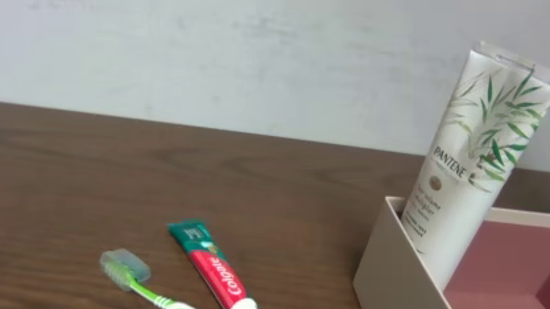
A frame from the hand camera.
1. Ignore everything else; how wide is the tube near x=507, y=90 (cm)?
5.1 cm
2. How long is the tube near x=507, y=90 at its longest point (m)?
0.125 m
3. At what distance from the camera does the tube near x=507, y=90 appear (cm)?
23.6 cm
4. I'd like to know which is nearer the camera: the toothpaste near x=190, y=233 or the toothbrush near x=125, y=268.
the toothbrush
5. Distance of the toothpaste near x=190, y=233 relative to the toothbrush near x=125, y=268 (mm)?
69 mm
